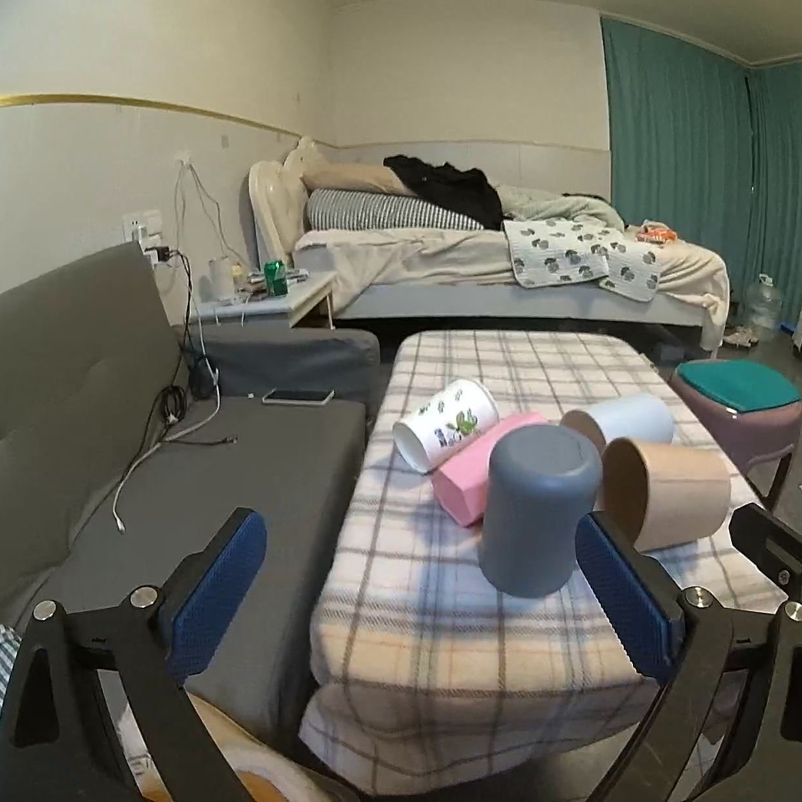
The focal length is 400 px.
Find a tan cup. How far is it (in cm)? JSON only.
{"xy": [667, 495], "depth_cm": 21.9}
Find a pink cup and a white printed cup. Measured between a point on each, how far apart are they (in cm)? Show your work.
Pink cup: at (461, 480), depth ~ 28.3 cm
White printed cup: at (461, 410), depth ~ 35.3 cm
Offset in the image plane ~ 5.0 cm
Depth offset = 35.3 - 28.3 = 7.0 cm
Total distance = sqrt(offset in the image plane**2 + depth offset**2) = sqrt(5.0**2 + 7.0**2) = 8.6 cm
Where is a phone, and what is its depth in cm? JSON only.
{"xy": [280, 395], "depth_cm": 92.5}
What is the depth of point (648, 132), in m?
2.277
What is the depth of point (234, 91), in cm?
114.8
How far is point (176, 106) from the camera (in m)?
0.843
